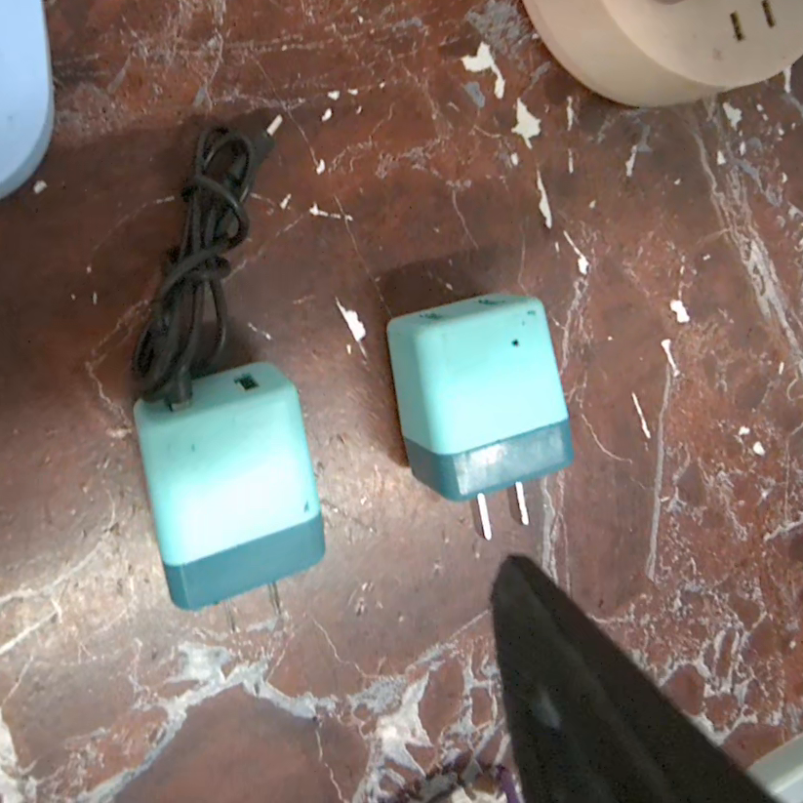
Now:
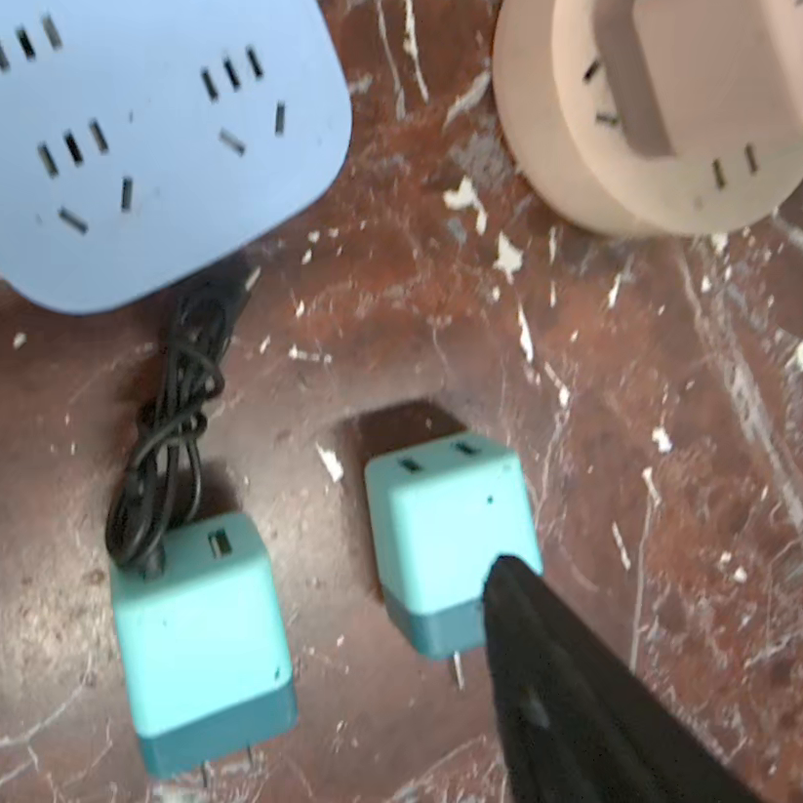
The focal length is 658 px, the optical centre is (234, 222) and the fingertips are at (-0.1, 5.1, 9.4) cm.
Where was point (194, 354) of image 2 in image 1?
[219, 191]
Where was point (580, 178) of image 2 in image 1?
[599, 31]
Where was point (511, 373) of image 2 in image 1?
[530, 239]
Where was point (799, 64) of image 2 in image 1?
out of view
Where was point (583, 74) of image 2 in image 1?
out of view
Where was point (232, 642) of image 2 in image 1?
[260, 472]
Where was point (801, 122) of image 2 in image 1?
out of view
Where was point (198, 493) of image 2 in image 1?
[222, 340]
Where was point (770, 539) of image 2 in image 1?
[787, 414]
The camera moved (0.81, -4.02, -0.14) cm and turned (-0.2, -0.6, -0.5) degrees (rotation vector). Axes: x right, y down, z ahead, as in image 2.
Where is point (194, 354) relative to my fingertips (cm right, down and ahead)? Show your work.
In image 1: (219, 191)
Lens distortion: small
Corrected for the turn = (219, 191) rotated by (0.2, 0.6, 0.5) degrees = (226, 189)
Shift in y = 189 − 354 = -165 px
Pixels from centre = 189 − 222 = -33 px
Depth = (focal length × move down − pixels from centre × move ahead) ÷ shift = (658 × (-4.02) − (-33) × (-0.14)) ÷ (-165) = (-2645.16 − 4.62) ÷ (-165) = -2649.78 ÷ (-165) = 16.1 cm
Right of the camera ≈ -1.0 cm
Down from the camera ≈ 3.0 cm
Offset = (right, down, depth) − fingertips = (-1.0, 3.0, 16.1) − (-0.1, 5.1, 9.4) = (-0.9, -2.1, 6.7) cm
If I closed now, would that point be between the fingertips? no
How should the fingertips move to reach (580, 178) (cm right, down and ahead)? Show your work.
In image 1: (599, 31)
Lens distortion: small
Corrected for the turn = (599, 31) rotated by (0.2, 0.6, 0.5) degrees = (610, 31)
Shift in y = 31 − 178 = -147 px
Pixels from centre = 31 − 222 = -191 px
Depth = (focal length × move down − pixels from centre × move ahead) ÷ shift = (658 × (-4.02) − (-191) × (-0.14)) ÷ (-147) = (-2645.16 − 26.74) ÷ (-147) = -2671.9 ÷ (-147) = 18.2 cm
Right of the camera = (x − centre x) × depth ÷ focal length = (580 − 234) × 18.2 ÷ 658 = 9.6 cm
Down from the camera = (y − centre y) × depth ÷ focal length = (178 − 222) × 18.2 ÷ 658 = -1.2 cm
Offset = (right, down, depth) − fingertips = (9.6, -1.2, 18.2) − (-0.1, 5.1, 9.4) = (9.7, -6.3, 8.8) cm
If I closed now, would that point be between the fingertips? no
